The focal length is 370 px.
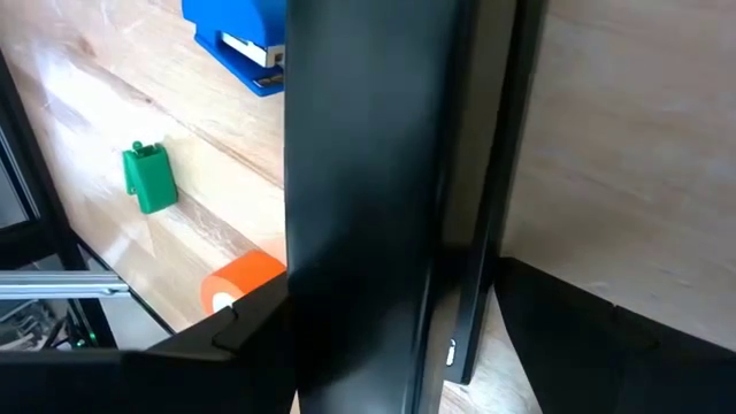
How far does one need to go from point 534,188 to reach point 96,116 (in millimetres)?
250

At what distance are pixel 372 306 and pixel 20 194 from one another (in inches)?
17.99

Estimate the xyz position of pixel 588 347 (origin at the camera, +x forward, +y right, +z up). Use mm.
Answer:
(68, 40, -25)

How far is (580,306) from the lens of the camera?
0.241 feet

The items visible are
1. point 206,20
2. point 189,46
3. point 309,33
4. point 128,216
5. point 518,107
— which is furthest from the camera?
point 128,216

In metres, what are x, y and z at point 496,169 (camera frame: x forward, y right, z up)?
(0.091, 0.031, 0.010)

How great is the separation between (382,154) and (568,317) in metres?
0.050

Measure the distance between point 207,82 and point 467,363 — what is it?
0.458 ft

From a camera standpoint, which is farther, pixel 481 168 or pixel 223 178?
pixel 223 178

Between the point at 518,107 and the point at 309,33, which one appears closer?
the point at 309,33

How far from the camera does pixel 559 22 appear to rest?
7.2 cm

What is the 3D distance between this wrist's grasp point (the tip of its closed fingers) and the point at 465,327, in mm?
26

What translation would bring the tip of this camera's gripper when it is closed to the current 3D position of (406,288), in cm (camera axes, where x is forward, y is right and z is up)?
(-4.4, -0.4, 0.5)

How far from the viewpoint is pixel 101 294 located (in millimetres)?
363

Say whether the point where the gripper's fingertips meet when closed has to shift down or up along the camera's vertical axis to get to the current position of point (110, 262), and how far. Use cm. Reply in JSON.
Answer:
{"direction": "down", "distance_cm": 3.2}

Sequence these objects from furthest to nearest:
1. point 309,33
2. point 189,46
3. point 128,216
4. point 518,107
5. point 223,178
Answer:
1. point 128,216
2. point 223,178
3. point 189,46
4. point 518,107
5. point 309,33

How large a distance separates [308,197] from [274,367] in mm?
34

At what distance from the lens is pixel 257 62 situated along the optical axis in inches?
4.68

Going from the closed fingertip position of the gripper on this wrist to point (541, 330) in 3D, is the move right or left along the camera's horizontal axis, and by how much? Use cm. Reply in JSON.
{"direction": "right", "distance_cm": 2.8}

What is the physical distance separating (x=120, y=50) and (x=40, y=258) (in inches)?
13.25

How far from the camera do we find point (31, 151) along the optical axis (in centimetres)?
33.2

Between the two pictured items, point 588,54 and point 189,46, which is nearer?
point 588,54

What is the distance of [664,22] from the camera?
0.207 feet

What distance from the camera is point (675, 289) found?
0.079m

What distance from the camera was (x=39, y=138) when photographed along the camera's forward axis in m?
0.319

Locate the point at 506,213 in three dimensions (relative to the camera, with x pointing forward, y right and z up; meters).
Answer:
(0.095, 0.035, -0.001)

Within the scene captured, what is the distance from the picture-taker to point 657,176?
0.239 ft
